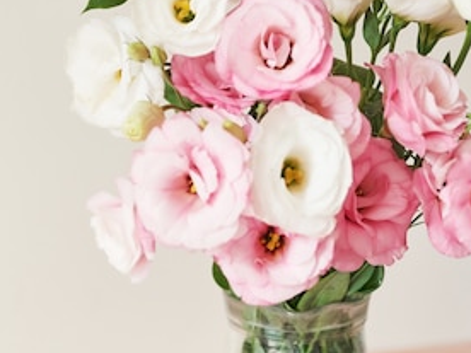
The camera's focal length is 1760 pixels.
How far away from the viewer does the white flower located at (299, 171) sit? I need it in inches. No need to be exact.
39 inches
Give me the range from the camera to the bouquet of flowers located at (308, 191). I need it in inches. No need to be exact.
38 inches
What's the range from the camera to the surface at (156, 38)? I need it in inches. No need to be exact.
39 inches
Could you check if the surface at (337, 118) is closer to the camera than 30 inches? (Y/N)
N
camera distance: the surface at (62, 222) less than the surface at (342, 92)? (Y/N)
N
